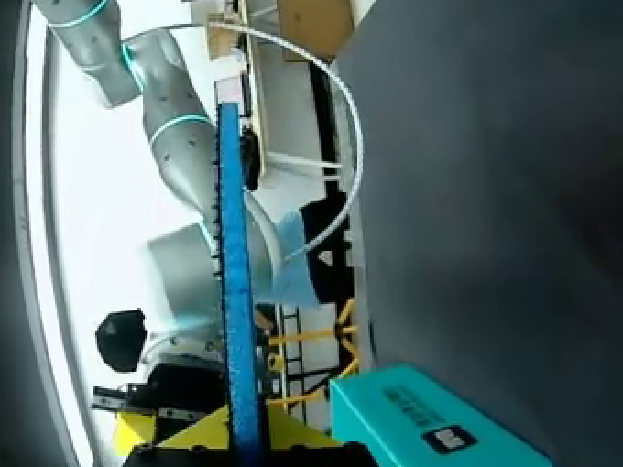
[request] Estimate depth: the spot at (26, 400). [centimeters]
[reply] Estimated at 243.3 centimeters.
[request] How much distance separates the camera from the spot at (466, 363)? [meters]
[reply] 0.506 meters, roughly.
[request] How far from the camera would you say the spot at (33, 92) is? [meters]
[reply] Close to 2.390 meters.
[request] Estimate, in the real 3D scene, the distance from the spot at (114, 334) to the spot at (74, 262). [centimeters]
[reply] approx 127.6 centimeters
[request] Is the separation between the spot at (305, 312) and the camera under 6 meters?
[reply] yes
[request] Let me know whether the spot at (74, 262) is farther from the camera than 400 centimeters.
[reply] no
